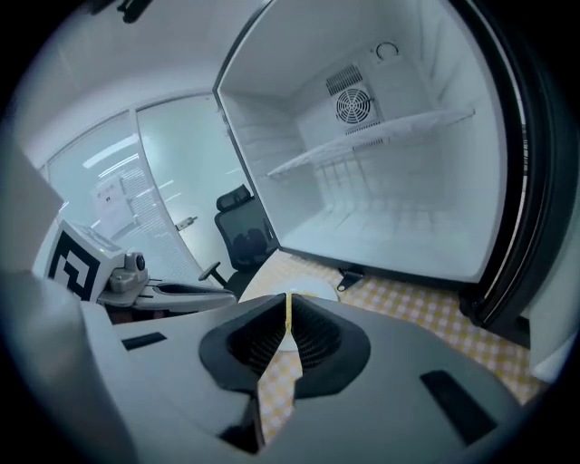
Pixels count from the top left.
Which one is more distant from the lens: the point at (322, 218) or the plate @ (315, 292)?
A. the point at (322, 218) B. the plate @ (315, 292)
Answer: A
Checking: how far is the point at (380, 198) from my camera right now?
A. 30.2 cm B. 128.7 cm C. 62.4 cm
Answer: A
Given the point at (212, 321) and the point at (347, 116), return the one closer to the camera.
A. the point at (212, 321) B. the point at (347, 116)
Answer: A
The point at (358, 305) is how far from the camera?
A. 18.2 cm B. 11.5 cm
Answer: A
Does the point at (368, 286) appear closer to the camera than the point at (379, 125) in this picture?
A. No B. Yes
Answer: A
